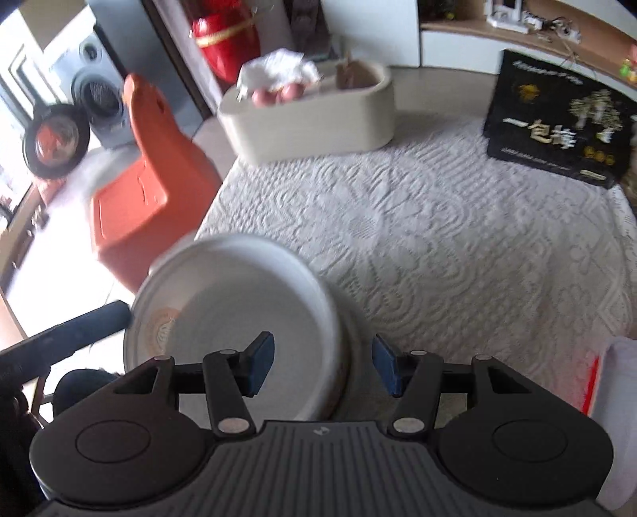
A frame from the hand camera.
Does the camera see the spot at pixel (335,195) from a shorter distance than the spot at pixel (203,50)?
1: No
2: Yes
2
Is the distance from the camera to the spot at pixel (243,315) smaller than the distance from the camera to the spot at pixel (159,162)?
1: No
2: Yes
2
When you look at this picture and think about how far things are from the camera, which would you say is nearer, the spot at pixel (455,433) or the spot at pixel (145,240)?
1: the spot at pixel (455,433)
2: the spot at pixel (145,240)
1
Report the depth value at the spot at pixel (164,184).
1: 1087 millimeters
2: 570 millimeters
2
